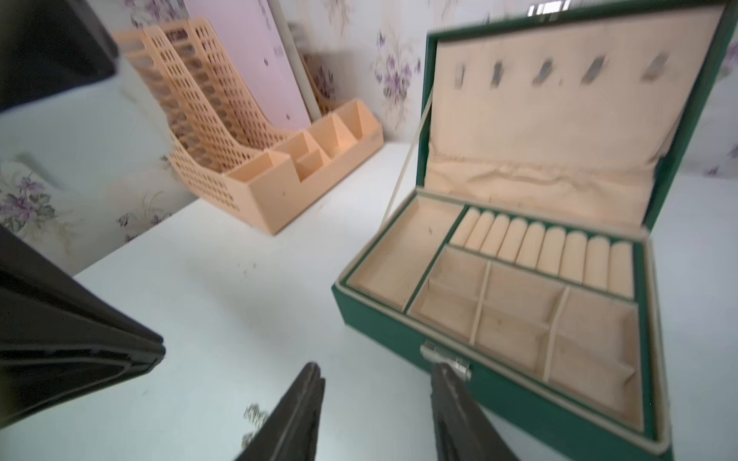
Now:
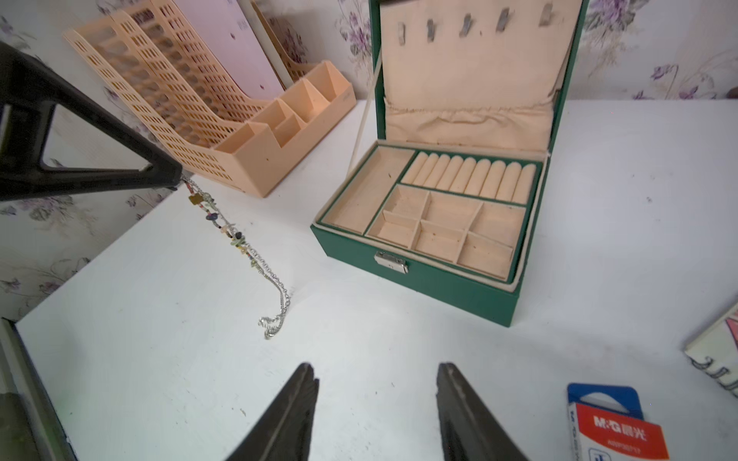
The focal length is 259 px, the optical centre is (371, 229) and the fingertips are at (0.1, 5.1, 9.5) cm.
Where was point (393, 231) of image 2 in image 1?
[442, 309]
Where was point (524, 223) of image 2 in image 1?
[643, 330]
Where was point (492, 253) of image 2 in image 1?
[594, 366]
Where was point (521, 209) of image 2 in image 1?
[628, 306]
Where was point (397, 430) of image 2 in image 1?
out of view
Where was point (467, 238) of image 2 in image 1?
[556, 340]
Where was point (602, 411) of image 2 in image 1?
out of view
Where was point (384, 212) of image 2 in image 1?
[431, 281]
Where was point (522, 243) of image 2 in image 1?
[652, 366]
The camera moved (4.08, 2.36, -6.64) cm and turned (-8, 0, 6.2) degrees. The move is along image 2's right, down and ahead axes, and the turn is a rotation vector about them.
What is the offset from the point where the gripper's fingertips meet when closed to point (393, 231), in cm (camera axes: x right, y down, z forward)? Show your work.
Match in image 1: (442, 309)
Lens distortion: small
Without the rotation = (442, 309) rotated by (8, 0, -6.2) degrees = (446, 263)
Disparity in x = 446 − 393 = 53 px
Pixels from centre = 446 − 371 = 75 px
Depth = (focal length × move right − pixels from centre × move ahead) / disparity = (259 × 4.08 − 75 × (-6.64)) / 53 = (1056.72 − (-498)) / 53 = 1554.72 / 53 = 29.3 cm
Right of the camera = (x − centre x) × depth / focal length = (393 − 371) × 29.3 / 259 = 2.5 cm
Down from the camera = (y − centre y) × depth / focal length = (231 − 229) × 29.3 / 259 = 0.2 cm
From the fingertips = (right, down, depth) − fingertips = (2.5, 0.2, 29.3) − (0.1, 5.1, 9.5) = (2.4, -4.9, 19.8) cm
Between the fingers? no
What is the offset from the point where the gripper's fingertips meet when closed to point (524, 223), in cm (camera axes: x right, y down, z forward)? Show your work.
Match in image 1: (643, 330)
Lens distortion: small
Without the rotation = (643, 330) rotated by (8, 0, -6.2) degrees = (640, 262)
Disparity in x = 640 − 524 = 116 px
Pixels from centre = 640 − 371 = 269 px
Depth = (focal length × move right − pixels from centre × move ahead) / disparity = (259 × 4.08 − 269 × (-6.64)) / 116 = (1056.72 − (-1786.16)) / 116 = 2842.88 / 116 = 24.5 cm
Right of the camera = (x − centre x) × depth / focal length = (524 − 371) × 24.5 / 259 = 14.5 cm
Down from the camera = (y − centre y) × depth / focal length = (223 − 229) × 24.5 / 259 = -0.6 cm
From the fingertips = (right, down, depth) − fingertips = (14.5, -0.6, 24.5) − (0.1, 5.1, 9.5) = (14.4, -5.7, 15.0) cm
Between the fingers? no
